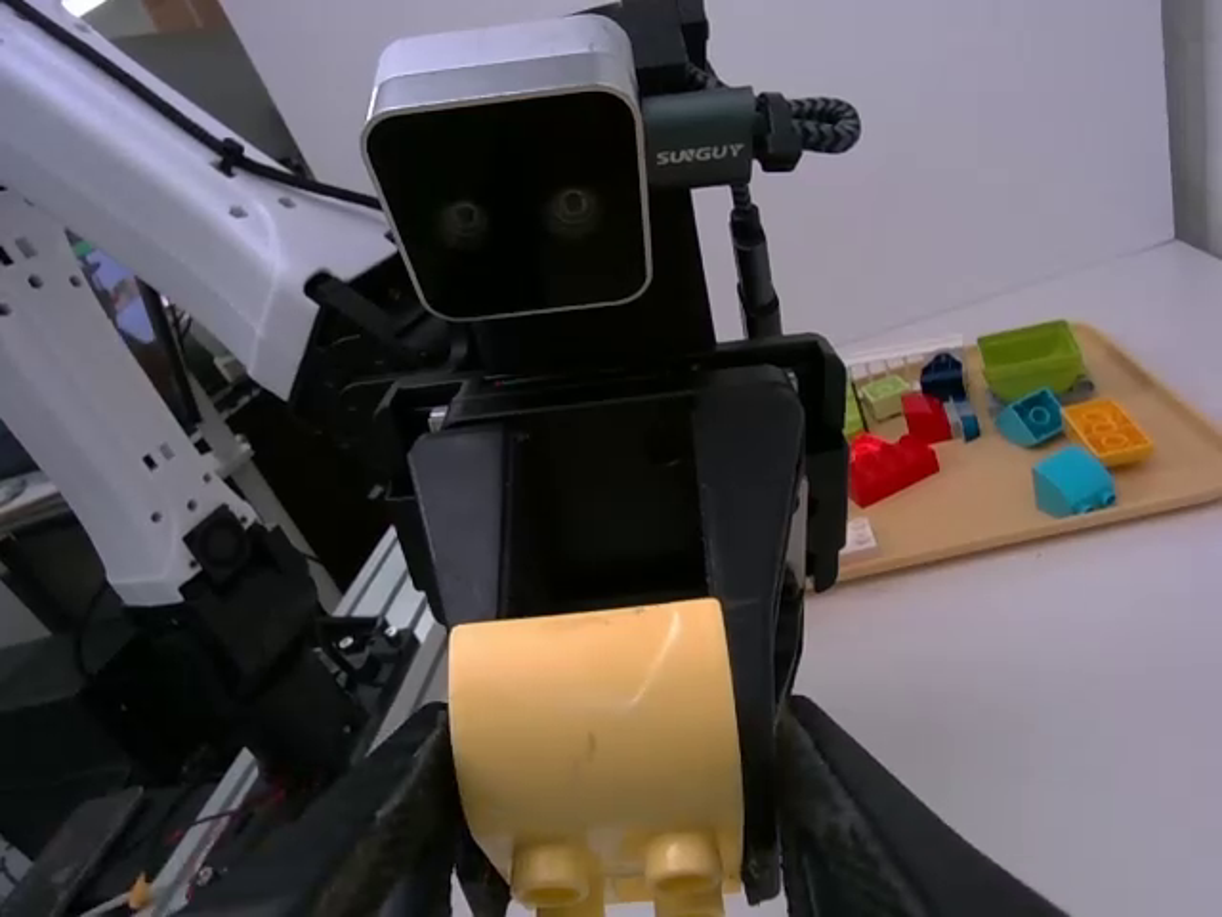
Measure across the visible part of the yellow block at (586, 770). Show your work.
Actual size ≈ 3.3 cm
Edge pixels: (458, 783), (737, 755)
Apparent size = sqrt((737 - 458)^2 + (783 - 755)^2) = 280 px
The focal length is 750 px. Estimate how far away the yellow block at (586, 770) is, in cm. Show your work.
Distance = focal length * actual size / apparent size = 750 * 3.3 / 280 = 8.8 cm
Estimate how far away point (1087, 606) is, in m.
0.398
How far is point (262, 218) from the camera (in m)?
0.252
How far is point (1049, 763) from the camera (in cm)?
33.4
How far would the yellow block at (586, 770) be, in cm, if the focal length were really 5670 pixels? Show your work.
Distance = focal length * actual size / apparent size = 5670 * 3.3 / 280 = 66.8 cm
